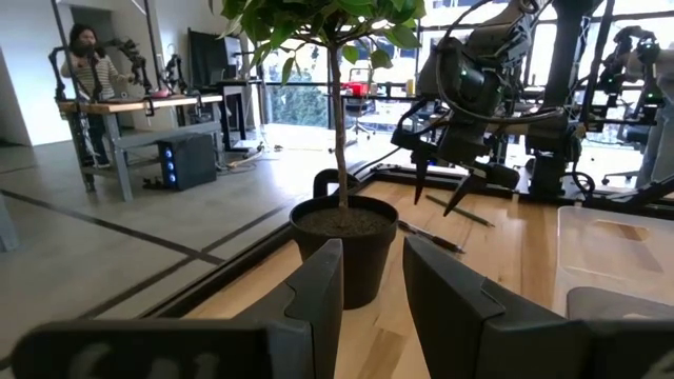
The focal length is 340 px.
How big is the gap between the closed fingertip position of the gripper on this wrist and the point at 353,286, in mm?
265

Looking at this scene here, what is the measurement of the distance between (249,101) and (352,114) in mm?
1622

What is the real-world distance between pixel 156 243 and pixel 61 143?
4.031m

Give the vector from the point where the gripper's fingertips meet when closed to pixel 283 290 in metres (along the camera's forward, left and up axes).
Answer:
(-0.040, 0.022, -0.001)

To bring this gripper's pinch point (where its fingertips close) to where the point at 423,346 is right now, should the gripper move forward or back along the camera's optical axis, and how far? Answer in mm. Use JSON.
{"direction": "back", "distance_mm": 21}

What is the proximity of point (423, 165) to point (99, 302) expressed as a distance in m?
1.881

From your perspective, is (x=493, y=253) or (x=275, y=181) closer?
(x=493, y=253)

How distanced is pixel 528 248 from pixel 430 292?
49.8 centimetres

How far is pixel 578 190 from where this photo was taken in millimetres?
667

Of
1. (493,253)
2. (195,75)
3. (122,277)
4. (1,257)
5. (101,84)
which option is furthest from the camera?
(195,75)

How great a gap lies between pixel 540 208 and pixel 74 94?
12.890 ft

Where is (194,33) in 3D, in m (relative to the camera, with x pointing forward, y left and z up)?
(4.339, 1.874, 2.054)

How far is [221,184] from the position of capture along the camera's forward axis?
11.711 feet

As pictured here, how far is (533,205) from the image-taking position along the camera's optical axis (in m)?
0.661

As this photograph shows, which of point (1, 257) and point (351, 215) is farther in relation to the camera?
point (1, 257)

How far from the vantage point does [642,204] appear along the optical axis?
61.6 cm

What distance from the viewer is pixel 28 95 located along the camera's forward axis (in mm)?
4346

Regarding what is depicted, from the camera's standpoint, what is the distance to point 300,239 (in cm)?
35.4

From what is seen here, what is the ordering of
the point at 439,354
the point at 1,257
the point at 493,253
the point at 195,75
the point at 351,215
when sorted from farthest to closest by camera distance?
the point at 195,75
the point at 1,257
the point at 493,253
the point at 351,215
the point at 439,354

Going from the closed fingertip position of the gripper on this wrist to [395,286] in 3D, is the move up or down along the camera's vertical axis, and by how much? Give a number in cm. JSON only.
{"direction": "down", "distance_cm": 9.5}

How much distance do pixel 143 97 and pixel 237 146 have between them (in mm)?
1575

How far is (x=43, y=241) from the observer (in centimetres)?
233.4

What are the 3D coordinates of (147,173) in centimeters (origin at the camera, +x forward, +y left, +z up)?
(367.8, 208.8, 21.9)

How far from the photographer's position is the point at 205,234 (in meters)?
2.462

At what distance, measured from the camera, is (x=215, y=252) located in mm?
2202

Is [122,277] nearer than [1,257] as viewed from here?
Yes

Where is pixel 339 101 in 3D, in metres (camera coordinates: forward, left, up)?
(0.347, 0.001, 0.093)
